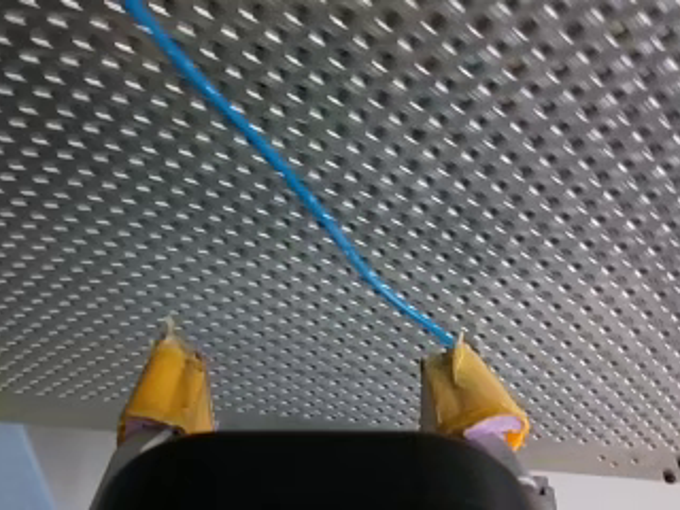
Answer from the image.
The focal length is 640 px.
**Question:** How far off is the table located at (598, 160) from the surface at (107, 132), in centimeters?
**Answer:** ~26.0 centimeters

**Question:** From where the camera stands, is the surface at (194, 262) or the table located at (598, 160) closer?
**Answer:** The closer one is the table located at (598, 160).

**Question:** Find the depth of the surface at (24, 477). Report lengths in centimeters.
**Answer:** 69.7 centimeters or so.

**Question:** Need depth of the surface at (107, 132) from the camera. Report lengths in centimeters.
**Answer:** Depth: 34.2 centimeters.

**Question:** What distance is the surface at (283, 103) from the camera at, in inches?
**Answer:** The camera is 12.7 inches from the surface at (283, 103).

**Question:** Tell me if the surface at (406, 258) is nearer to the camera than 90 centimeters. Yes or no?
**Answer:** Yes.

